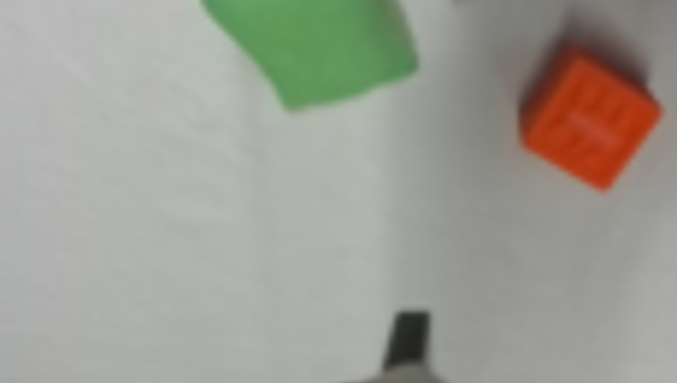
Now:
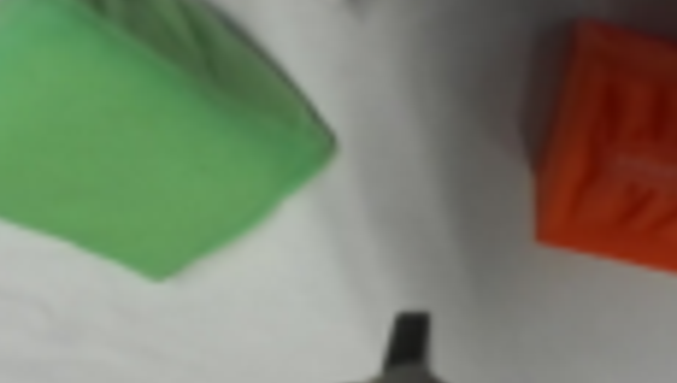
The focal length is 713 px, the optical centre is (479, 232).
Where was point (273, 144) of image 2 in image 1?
[393, 54]
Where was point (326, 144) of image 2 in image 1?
[413, 64]
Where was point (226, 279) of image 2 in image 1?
[323, 123]
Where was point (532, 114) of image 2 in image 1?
[530, 83]
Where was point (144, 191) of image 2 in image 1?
[318, 57]
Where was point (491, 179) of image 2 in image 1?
[497, 111]
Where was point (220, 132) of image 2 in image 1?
[372, 39]
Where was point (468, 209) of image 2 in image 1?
[478, 124]
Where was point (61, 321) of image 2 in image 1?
[208, 118]
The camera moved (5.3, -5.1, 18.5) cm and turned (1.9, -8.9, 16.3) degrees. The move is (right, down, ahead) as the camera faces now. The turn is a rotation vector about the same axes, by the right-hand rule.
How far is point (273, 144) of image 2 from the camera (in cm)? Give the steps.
Match in image 1: (393, 54)
Lens distortion: small
With the camera's turn undone = (393, 54) rotated by (-1.9, 8.9, -16.3) degrees = (461, 96)
Disparity in x = 461 - 273 = 188 px
Pixels from centre = 461 - 479 = -18 px
Depth = (focal length * move right - pixels from centre * move ahead) / disparity = (713 * 5.3 - (-18) * 18.5) / 188 = (3778.9 - (-333)) / 188 = 4111.9 / 188 = 21.9 cm
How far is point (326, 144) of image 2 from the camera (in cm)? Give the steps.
Match in image 1: (413, 64)
Lens distortion: small
With the camera's turn undone = (413, 64) rotated by (-1.9, 8.9, -16.3) degrees = (482, 99)
Disparity in x = 482 - 326 = 156 px
Pixels from centre = 482 - 479 = 3 px
Depth = (focal length * move right - pixels from centre * move ahead) / disparity = (713 * 5.3 - 3 * 18.5) / 156 = (3778.9 - 55.5) / 156 = 3723.4 / 156 = 23.9 cm
